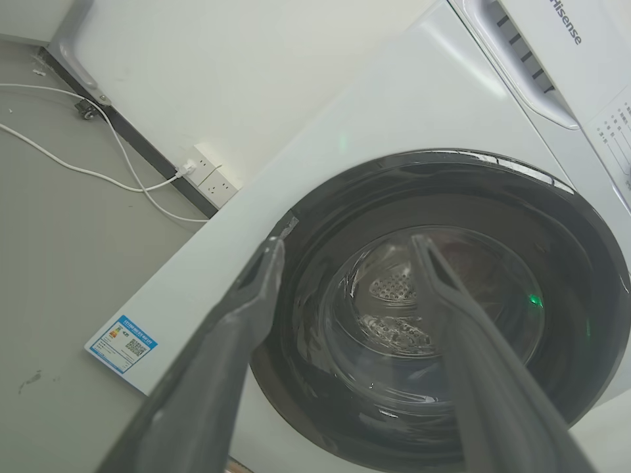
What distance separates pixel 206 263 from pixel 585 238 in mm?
486

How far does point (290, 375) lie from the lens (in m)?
0.478

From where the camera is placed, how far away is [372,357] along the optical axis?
20.41 inches

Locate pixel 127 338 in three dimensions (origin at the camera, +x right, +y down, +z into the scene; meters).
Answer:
(-0.305, 0.167, 0.561)

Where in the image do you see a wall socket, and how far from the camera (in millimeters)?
(210, 177), 1104 millimeters

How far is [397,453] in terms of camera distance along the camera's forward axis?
490 millimetres

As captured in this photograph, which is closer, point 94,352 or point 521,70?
point 521,70

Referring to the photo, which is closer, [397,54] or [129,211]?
[397,54]

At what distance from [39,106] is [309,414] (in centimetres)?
101.2

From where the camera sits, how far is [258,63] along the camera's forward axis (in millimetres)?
918

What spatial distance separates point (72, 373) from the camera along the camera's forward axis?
558 mm

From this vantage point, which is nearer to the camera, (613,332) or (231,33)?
(613,332)

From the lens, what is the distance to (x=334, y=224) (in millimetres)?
385

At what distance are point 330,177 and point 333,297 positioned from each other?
0.583 ft

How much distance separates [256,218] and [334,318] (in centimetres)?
18.9

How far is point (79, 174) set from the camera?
838mm

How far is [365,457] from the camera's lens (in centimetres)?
49.8

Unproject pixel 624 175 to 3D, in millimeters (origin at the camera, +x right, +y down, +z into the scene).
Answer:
(375, -74, 339)
